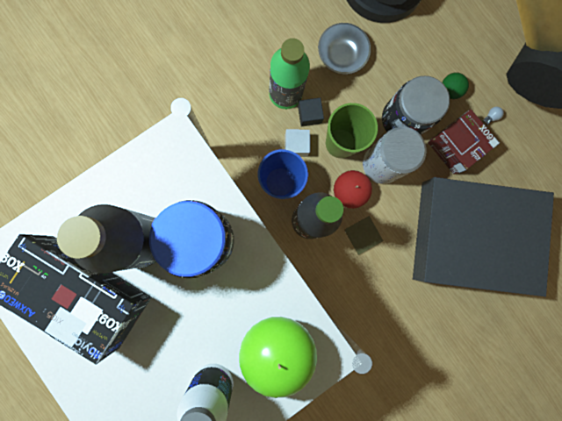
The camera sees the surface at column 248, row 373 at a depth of 45.5 centimeters.
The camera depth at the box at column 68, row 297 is 43.9 centimeters.
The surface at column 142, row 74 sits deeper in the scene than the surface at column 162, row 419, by 28.6 centimeters.
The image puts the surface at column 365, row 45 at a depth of 78.8 centimeters.
